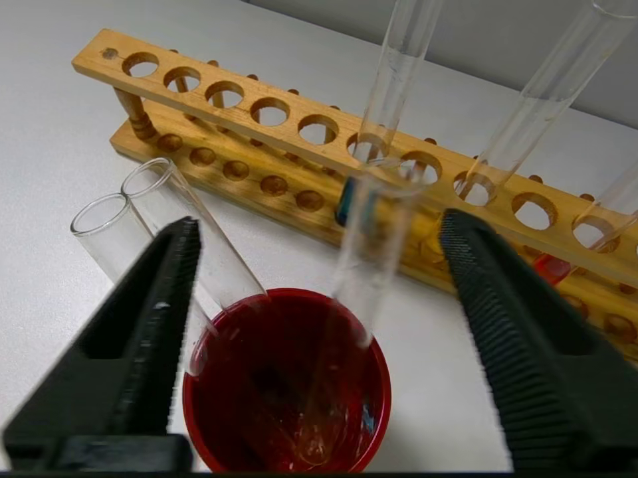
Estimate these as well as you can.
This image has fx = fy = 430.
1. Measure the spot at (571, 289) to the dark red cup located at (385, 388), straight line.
0.18 m
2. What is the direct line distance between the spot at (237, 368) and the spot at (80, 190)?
0.21 m
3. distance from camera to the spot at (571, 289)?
0.28 m
